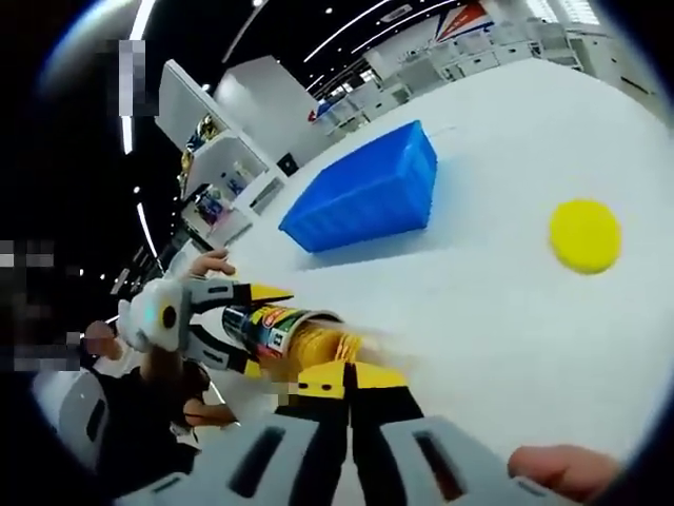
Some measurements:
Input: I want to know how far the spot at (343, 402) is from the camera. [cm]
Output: 6.6cm.
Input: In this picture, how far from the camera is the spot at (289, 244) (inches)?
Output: 19.4in.
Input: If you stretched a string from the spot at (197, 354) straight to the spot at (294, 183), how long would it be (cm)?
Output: 98.1cm.
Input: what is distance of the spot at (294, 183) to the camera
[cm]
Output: 105.1cm.
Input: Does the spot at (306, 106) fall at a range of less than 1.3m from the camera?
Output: No.
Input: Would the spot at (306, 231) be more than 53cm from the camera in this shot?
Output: No.
